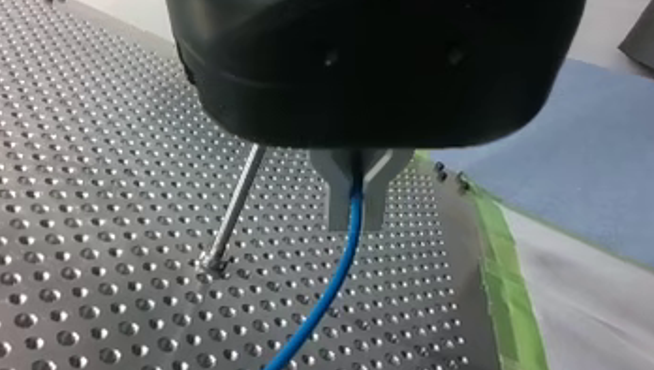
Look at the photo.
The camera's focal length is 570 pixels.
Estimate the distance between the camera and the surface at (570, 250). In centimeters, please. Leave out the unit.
65.4
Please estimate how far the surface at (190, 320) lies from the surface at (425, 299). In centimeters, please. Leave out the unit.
18.6
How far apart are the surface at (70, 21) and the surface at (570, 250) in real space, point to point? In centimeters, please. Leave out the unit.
60.7
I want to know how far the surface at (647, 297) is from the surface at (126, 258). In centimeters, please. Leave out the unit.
57.6
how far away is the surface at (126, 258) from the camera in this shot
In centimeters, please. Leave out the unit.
31.2
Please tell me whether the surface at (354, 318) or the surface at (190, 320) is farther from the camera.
surface at (354, 318)
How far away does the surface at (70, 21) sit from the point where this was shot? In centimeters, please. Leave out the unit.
61.5
